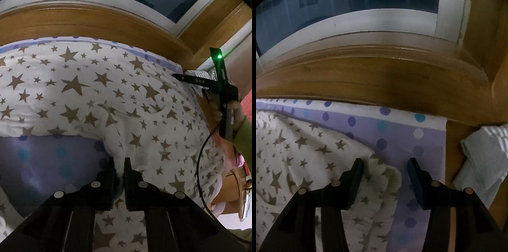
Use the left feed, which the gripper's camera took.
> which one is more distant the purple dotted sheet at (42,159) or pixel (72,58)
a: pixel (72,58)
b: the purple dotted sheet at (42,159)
a
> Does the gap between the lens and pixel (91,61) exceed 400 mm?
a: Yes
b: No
b
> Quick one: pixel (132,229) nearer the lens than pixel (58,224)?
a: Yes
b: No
b
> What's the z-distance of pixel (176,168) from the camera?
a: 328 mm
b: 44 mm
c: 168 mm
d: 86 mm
c
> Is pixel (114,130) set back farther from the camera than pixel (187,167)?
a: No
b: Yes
a
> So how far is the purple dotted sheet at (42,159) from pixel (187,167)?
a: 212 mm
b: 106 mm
a
